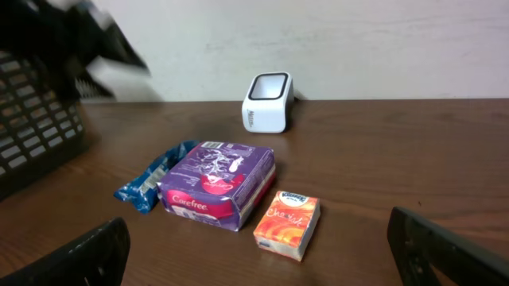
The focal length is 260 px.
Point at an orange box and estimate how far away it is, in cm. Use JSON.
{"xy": [283, 231], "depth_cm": 27.0}
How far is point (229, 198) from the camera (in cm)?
28.8
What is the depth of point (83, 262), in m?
0.072
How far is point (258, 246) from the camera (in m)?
0.286
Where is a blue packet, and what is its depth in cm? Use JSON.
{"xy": [138, 191], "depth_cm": 36.6}
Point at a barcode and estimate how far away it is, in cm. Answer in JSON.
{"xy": [209, 144], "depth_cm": 39.8}
